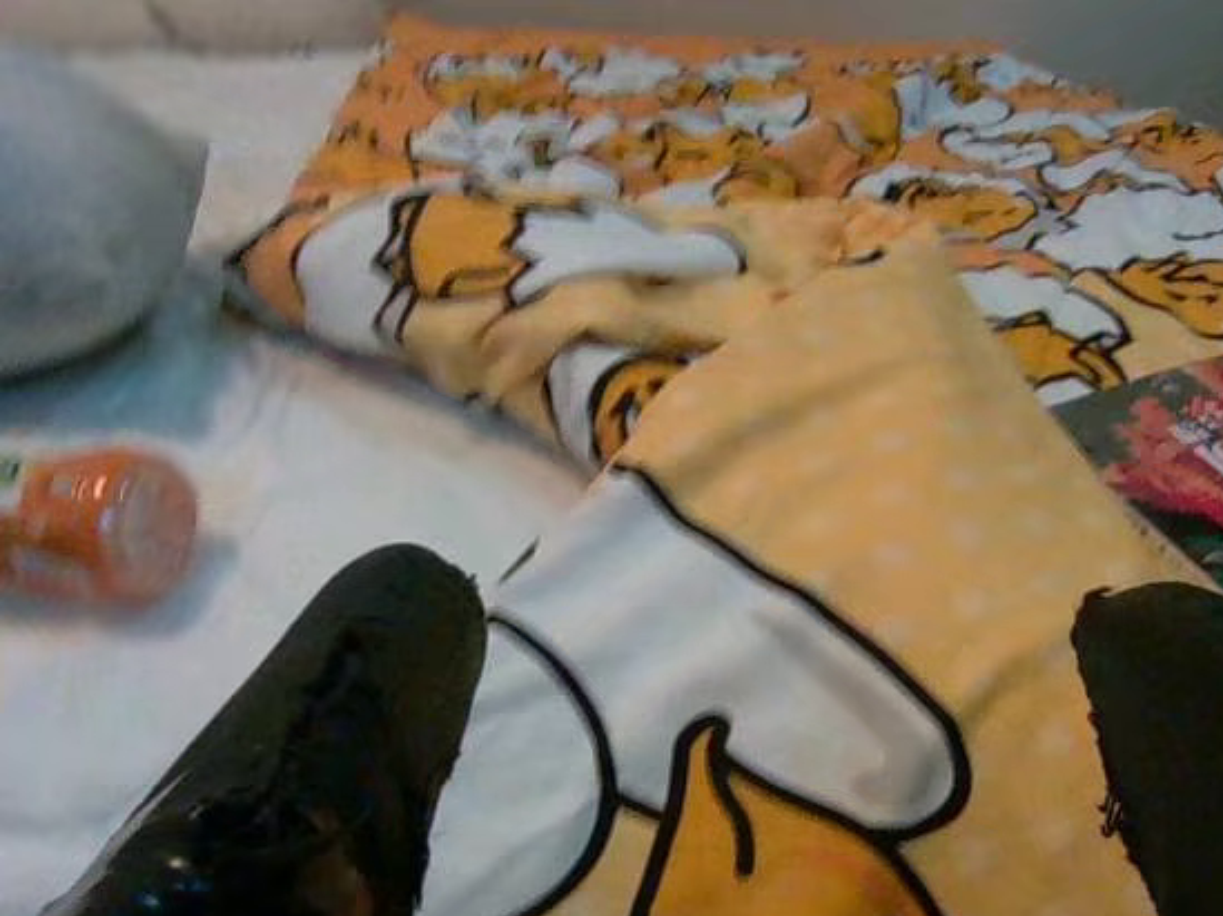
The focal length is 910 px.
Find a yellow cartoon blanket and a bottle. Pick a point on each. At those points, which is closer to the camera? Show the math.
Yellow cartoon blanket: pixel (769, 814), depth: about 27.8 cm
Bottle: pixel (101, 522), depth: about 30.7 cm
Compare the depths: 27.8 < 30.7
Closer: yellow cartoon blanket
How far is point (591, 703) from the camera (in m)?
0.293
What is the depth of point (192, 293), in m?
0.534
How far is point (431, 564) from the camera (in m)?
0.095
